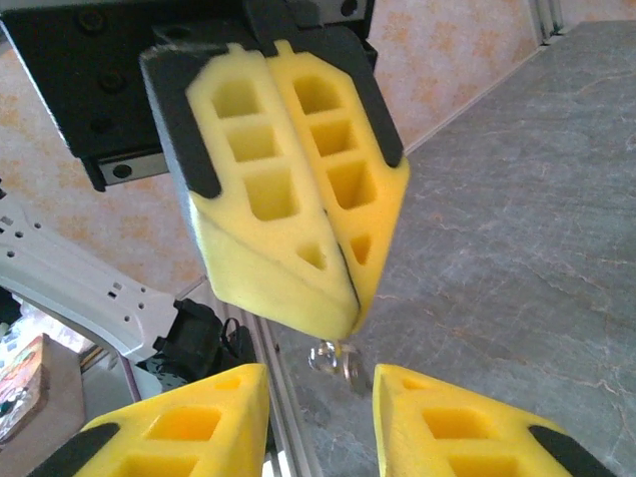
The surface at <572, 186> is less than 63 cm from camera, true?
Yes

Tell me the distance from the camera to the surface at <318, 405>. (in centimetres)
42.6 cm

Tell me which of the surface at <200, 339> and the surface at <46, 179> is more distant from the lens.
The surface at <46, 179>

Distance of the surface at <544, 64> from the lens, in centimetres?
62.7 cm

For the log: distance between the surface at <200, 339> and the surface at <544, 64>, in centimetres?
66.3 cm

